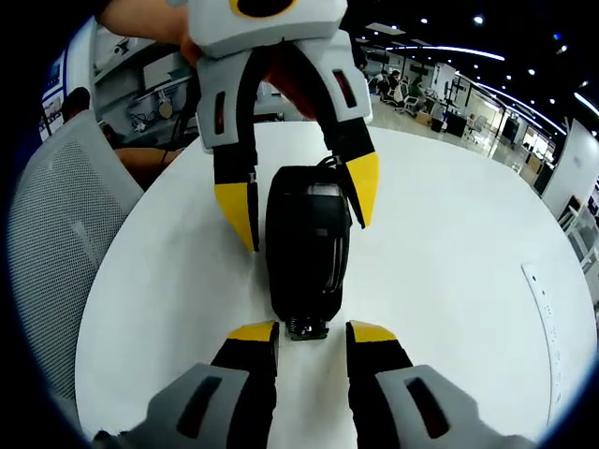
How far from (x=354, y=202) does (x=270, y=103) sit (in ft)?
3.08

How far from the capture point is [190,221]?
7.80 inches

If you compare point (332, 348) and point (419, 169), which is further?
point (419, 169)

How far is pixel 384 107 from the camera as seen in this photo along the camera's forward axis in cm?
420.3

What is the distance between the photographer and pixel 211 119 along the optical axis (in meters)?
0.09

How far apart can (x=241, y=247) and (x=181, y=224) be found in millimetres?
87

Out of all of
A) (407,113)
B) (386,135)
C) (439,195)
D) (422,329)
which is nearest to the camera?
(422,329)

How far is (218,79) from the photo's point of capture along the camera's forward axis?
8.1cm

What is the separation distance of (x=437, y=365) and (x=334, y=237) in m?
0.13

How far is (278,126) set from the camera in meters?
0.41

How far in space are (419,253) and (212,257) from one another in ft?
0.65

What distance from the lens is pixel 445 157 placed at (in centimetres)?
37.0

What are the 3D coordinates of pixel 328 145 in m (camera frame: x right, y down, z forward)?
(0.012, -0.048, 0.107)

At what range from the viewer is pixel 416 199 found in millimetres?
238

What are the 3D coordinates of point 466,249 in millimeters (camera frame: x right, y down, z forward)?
(189, 24, 181)

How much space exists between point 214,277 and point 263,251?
0.05 metres

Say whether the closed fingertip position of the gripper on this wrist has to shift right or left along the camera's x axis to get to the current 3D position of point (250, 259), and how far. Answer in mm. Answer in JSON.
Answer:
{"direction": "left", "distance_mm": 54}

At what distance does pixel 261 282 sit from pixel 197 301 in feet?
0.19

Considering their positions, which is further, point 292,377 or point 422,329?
point 422,329

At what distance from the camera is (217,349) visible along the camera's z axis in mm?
112

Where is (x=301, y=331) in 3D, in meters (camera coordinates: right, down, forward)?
(-0.004, 0.064, 0.113)

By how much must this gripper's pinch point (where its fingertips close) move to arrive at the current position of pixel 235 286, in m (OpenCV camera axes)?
(-0.062, -0.016, 0.023)

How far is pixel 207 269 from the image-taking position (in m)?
0.16

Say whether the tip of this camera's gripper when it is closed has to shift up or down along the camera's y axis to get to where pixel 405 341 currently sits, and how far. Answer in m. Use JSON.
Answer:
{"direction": "down", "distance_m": 0.022}

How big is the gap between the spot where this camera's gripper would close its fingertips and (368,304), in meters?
0.05

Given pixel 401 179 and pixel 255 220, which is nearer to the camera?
pixel 255 220

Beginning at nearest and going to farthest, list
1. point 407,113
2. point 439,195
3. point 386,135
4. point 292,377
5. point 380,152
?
1. point 292,377
2. point 439,195
3. point 380,152
4. point 386,135
5. point 407,113
